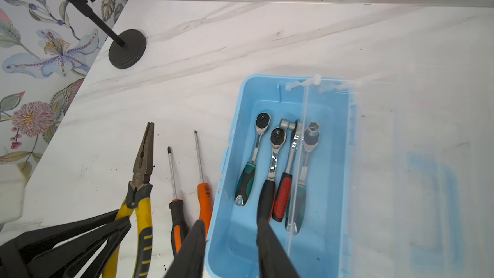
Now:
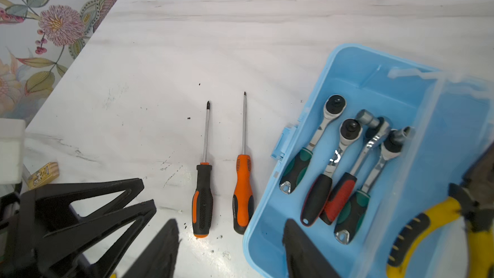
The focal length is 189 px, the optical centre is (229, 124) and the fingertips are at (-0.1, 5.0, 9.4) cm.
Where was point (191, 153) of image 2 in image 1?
[162, 195]
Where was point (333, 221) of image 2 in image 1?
[282, 217]
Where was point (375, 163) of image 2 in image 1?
[302, 157]
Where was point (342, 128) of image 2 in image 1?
[271, 137]
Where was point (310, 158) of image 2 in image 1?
[254, 169]
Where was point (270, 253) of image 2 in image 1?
[237, 265]
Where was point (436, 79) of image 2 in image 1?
[306, 85]
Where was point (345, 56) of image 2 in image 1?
[253, 83]
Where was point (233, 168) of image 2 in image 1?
[196, 198]
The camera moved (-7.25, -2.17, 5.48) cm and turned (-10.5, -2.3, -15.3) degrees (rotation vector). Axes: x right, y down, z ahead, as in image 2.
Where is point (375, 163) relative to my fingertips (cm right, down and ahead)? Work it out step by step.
Match in image 1: (302, 157)
Lens distortion: small
Without the rotation = (302, 157) rotated by (10.5, 2.3, 15.3) degrees = (302, 142)
Shift in x = 302 − 375 = -73 px
Pixels from centre = 302 − 229 = 73 px
Depth = (focal length × move right − pixels from centre × move ahead) / shift = (189 × (-7.25) − 73 × 5.48) / (-73) = (-1370.25 − 400.04) / (-73) = -1770.29 / (-73) = 24.3 cm
Right of the camera ≈ 19.0 cm
Down from the camera ≈ 4.7 cm
From the fingertips = (right, down, depth) − fingertips = (19.0, 4.7, 24.3) − (-0.1, 5.0, 9.4) = (19.1, -0.3, 14.9) cm
Between the fingers? no
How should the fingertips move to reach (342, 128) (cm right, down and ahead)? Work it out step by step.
Match in image 1: (271, 137)
Lens distortion: small
Without the rotation = (271, 137) rotated by (10.5, 2.3, 15.3) degrees = (279, 114)
Shift in x = 279 − 342 = -63 px
Pixels from centre = 279 − 229 = 50 px
Depth = (focal length × move right − pixels from centre × move ahead) / shift = (189 × (-7.25) − 50 × 5.48) / (-63) = (-1370.25 − 274) / (-63) = -1644.25 / (-63) = 26.1 cm
Right of the camera = (x − centre x) × depth / focal length = (342 − 229) × 26.1 / 189 = 15.6 cm
Down from the camera = (y − centre y) × depth / focal length = (128 − 124) × 26.1 / 189 = 0.6 cm
From the fingertips = (right, down, depth) − fingertips = (15.6, 0.6, 26.1) − (-0.1, 5.0, 9.4) = (15.7, -4.4, 16.7) cm
Between the fingers? no
